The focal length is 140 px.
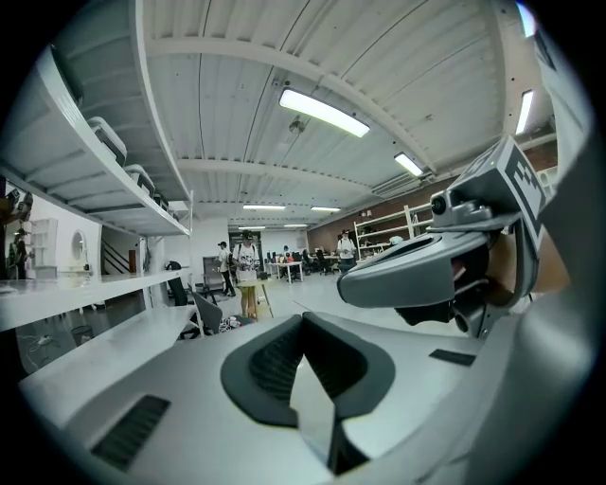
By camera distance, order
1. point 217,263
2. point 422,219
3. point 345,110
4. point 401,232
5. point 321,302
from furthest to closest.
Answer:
point 217,263
point 401,232
point 422,219
point 321,302
point 345,110

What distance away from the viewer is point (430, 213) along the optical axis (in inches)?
130.82

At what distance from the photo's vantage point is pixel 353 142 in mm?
2198

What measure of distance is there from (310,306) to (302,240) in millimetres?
3493

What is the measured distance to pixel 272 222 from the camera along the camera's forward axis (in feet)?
17.39

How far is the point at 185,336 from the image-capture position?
1474mm

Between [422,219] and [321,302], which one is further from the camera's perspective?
[422,219]

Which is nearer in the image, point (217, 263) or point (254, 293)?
point (254, 293)

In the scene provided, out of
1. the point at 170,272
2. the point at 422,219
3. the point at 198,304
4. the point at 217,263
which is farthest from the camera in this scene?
the point at 217,263

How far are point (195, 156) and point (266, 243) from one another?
3.72 meters

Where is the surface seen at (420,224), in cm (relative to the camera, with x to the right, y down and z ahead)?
(335.8, -39.6, 330.9)

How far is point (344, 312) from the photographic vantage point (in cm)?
222.4

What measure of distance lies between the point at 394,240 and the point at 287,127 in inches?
124.27

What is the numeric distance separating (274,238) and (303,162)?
3.29 meters

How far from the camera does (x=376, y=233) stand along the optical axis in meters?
4.49

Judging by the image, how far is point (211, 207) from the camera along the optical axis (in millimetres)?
4060

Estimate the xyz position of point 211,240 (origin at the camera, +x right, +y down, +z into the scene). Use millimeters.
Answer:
(-3225, 39, 4671)

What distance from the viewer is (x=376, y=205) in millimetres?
4902

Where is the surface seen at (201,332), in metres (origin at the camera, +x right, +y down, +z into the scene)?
(-1.180, 1.113, 1.306)

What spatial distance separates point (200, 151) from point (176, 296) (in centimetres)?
224.0

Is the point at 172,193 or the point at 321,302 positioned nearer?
the point at 172,193

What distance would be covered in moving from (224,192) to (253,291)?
2.77 metres

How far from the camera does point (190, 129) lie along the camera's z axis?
4.571 ft
